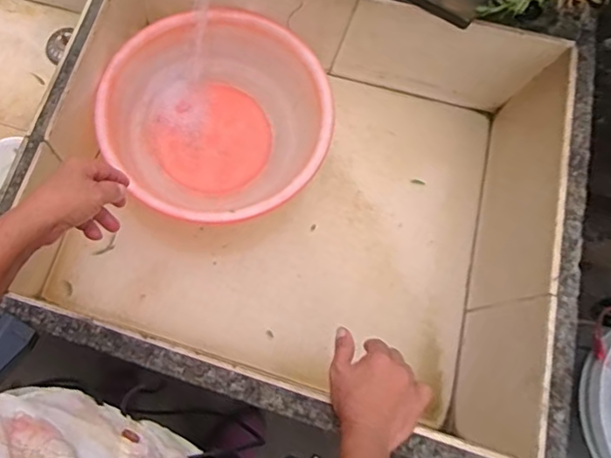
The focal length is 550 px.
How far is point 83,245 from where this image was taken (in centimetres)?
77.9

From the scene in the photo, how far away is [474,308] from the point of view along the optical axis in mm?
853

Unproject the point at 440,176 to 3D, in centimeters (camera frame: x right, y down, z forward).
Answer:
(20.1, -8.6, 91.6)

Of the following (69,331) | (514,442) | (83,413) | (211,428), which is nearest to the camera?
(83,413)

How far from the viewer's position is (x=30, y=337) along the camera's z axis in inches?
15.86

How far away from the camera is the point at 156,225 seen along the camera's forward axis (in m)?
0.813

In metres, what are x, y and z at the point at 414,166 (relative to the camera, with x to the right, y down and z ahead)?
(0.163, -0.103, 0.913)

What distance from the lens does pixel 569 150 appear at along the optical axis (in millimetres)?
724

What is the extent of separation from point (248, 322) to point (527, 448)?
344 mm

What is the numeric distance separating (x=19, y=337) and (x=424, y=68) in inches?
26.76

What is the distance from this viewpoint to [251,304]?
0.805 meters

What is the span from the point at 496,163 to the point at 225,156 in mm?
408

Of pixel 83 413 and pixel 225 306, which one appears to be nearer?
pixel 83 413

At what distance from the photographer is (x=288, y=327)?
81.0 cm

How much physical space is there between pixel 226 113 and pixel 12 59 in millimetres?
390

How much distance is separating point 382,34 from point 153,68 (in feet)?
1.148

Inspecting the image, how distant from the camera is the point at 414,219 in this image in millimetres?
892

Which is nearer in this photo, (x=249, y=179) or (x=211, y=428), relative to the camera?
(x=249, y=179)

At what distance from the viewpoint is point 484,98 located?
0.893 metres

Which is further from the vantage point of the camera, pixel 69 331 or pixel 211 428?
pixel 211 428

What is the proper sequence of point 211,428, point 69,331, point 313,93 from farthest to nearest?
1. point 211,428
2. point 313,93
3. point 69,331

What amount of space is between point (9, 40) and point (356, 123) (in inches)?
24.11

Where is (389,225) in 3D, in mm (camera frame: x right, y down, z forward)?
(118, -9, 882)
